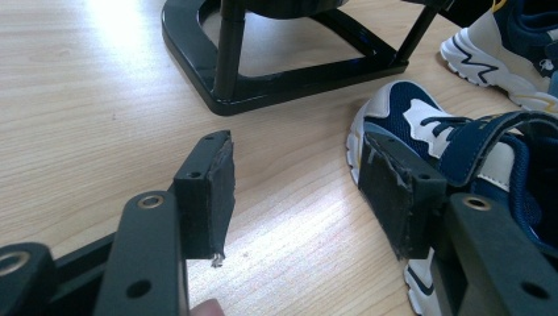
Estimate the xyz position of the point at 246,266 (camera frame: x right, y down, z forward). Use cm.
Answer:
(-1.8, 6.1, 16.0)

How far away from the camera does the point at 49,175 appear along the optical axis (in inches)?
6.57

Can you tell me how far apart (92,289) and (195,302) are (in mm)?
91

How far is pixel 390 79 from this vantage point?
34.0 centimetres

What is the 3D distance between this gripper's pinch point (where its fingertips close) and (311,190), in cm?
9.7

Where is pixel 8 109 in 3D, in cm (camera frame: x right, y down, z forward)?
(-18.0, -3.2, 18.9)

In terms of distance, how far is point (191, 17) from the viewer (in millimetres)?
297

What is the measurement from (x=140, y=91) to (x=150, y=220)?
19.4 centimetres

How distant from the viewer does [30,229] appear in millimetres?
146

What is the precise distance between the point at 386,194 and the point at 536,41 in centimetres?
39.2

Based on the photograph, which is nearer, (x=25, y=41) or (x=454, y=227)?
(x=454, y=227)

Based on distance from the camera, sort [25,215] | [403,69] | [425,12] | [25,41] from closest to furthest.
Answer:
[25,215], [25,41], [425,12], [403,69]

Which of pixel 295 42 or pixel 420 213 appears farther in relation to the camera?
pixel 295 42

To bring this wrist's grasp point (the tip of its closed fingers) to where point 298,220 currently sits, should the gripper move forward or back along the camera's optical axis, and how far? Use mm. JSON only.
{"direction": "forward", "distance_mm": 76}

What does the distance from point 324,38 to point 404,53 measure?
10.1 centimetres

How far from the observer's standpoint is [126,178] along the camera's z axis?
0.583 feet

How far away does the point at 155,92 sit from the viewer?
232 mm

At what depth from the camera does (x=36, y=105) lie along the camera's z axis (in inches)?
7.73

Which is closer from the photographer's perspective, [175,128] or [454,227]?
[454,227]

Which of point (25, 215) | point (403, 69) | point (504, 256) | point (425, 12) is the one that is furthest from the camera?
point (403, 69)

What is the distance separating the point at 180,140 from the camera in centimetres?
20.7

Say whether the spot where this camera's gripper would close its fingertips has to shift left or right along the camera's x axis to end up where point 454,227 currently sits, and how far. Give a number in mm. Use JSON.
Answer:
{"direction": "right", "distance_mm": 31}

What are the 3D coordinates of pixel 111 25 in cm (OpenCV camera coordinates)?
(-16.4, -13.0, 27.7)

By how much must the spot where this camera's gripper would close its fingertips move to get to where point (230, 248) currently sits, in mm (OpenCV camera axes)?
(-38, 50, 53)

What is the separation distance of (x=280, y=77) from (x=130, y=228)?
22.7 cm

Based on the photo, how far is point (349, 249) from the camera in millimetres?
182

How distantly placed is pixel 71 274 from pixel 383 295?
16.0cm
